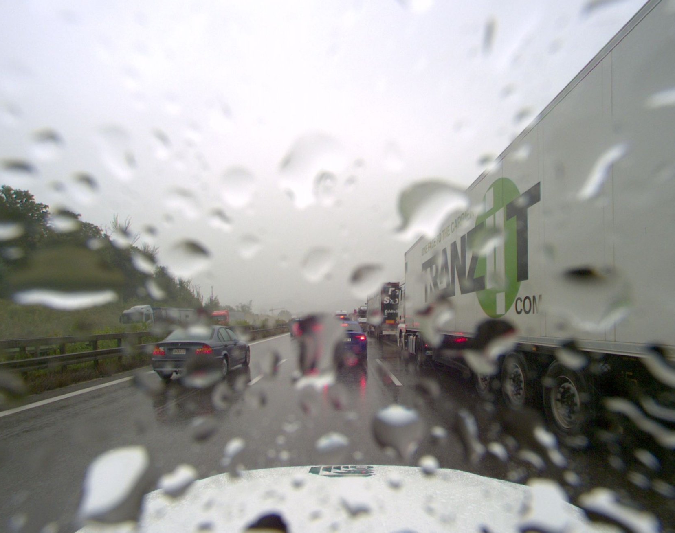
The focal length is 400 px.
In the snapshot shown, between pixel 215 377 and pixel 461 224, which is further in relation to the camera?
pixel 215 377

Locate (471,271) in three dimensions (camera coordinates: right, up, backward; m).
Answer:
(2.55, -0.12, -7.49)

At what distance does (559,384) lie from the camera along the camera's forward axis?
4452 millimetres

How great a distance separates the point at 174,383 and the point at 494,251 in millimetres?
7626

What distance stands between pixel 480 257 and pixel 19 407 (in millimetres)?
8916

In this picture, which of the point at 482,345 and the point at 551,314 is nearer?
the point at 551,314

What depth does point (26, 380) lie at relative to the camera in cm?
884

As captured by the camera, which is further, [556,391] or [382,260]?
[382,260]

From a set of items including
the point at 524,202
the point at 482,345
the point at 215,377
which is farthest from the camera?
the point at 215,377

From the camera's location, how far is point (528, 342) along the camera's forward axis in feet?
16.4

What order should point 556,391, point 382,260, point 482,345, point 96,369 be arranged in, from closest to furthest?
point 556,391
point 482,345
point 96,369
point 382,260

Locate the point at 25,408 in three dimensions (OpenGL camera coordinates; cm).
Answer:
(-565, -255, -691)

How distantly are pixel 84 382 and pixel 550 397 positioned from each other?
35.7 ft

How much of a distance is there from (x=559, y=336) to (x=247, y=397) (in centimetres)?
558

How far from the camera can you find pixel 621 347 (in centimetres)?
344

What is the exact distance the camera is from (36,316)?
4384cm

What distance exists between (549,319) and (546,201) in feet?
4.55

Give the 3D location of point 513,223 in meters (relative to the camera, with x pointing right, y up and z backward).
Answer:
(2.53, 0.59, -5.78)

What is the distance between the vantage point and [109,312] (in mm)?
62548

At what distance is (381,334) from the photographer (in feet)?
85.8

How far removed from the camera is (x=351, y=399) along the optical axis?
1323 centimetres

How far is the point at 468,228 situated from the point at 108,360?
11.9 meters

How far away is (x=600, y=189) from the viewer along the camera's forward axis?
3837 millimetres
